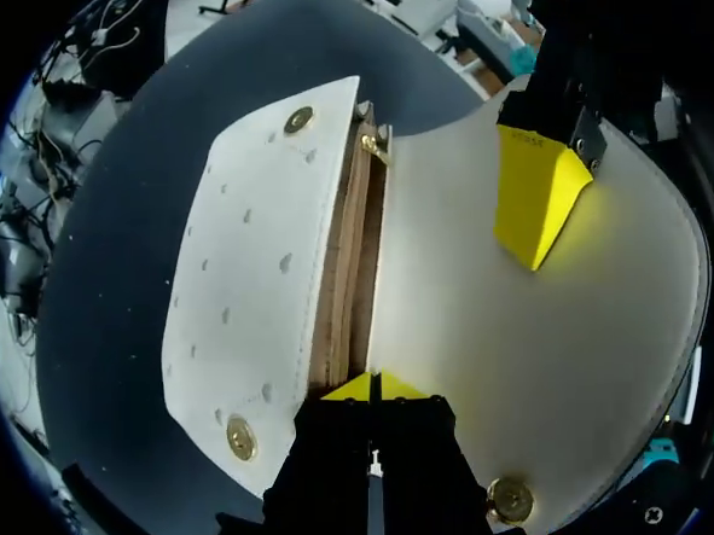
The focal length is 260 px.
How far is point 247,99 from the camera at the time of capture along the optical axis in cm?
21.8

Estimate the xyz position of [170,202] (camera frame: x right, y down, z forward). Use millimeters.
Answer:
(-166, -59, 179)

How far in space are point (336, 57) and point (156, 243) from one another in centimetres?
33.8

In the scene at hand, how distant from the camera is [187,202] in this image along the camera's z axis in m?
0.19

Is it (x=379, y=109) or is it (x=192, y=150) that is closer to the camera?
(x=192, y=150)

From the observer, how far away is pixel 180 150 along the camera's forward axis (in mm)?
183

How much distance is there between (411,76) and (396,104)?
0.11 metres

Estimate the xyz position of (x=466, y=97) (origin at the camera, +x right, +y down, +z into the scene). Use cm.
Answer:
(24.3, -39.7, 45.4)

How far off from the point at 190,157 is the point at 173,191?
0.04 meters

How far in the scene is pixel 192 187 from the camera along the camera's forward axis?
19.0 cm

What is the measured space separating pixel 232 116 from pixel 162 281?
175 millimetres

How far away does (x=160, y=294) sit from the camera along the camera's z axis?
16.8 centimetres

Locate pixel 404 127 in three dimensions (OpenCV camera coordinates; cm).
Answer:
(6.5, -20.5, 32.9)

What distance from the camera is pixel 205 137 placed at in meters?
0.20

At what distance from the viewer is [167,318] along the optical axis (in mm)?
160

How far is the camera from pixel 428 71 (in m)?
0.39

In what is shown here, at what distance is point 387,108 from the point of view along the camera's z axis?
0.32 meters

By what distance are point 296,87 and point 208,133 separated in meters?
0.12

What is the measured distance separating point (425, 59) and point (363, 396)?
59.7cm
